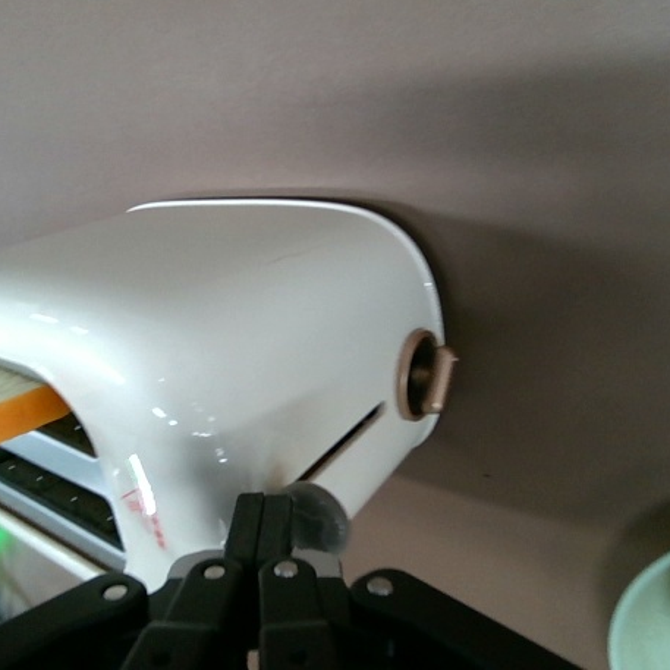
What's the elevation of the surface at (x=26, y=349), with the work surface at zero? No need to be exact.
0.16 meters

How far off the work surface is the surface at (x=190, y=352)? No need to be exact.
0.14 meters

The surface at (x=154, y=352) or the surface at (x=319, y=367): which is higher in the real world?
the surface at (x=154, y=352)

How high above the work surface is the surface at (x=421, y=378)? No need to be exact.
0.05 meters

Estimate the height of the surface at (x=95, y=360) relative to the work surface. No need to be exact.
0.16 meters

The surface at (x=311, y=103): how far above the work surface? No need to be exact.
0.00 meters

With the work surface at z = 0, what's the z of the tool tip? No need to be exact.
0.15 meters

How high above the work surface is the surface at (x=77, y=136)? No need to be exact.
0.00 meters

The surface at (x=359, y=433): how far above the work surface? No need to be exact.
0.09 meters

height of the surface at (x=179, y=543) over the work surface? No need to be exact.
0.16 meters

